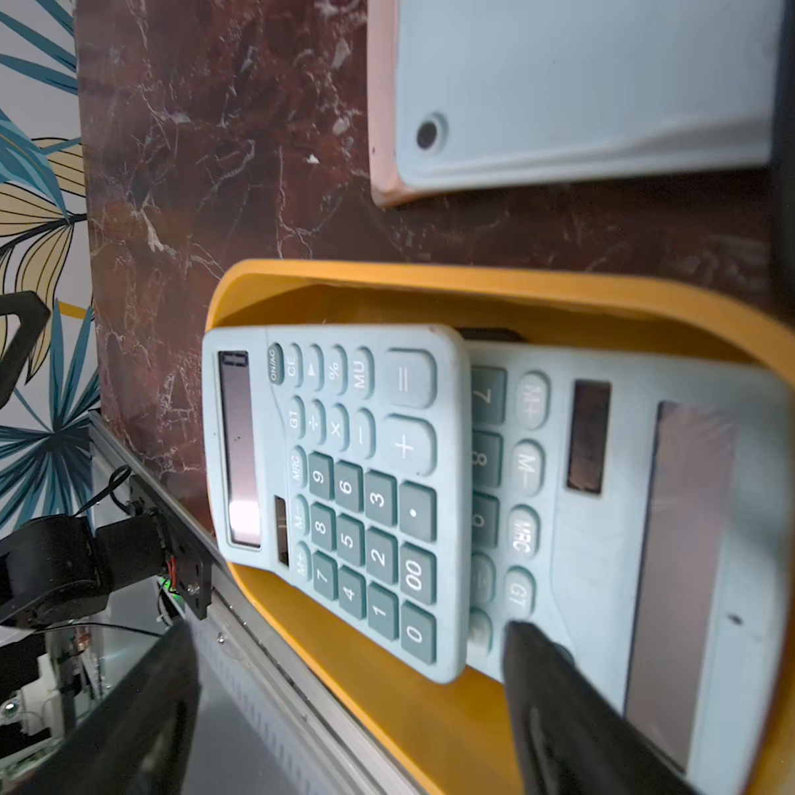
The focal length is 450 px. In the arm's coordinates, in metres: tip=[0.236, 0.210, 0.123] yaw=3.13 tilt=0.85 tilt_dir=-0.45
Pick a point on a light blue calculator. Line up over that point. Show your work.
Light blue calculator: pixel (462, 484)
Where the gripper would land: (523, 528)
Offset right in the picture ≈ -0.011 m
Offset up in the picture ≈ 0.016 m
Picture right, in the arm's axes = (cos(yaw), sin(yaw)) = (cos(3.13), sin(3.13)) = (-1.000, 0.012)
Picture up, in the arm's axes = (-sin(yaw), cos(yaw)) = (-0.012, -1.000)
Move = offset right × picture right + offset up × picture up = -0.011 × (-1.000, 0.012) + 0.016 × (-0.012, -1.000) = (0.011, -0.016) m
Goal = tip + move = (0.236, 0.210) + (0.011, -0.016) = (0.247, 0.194) m
Distance to move = √(0.011² + (-0.016)²) = 0.019 m
Lined up already (within 0.02 m)? 0.019 < 0.02, so yes
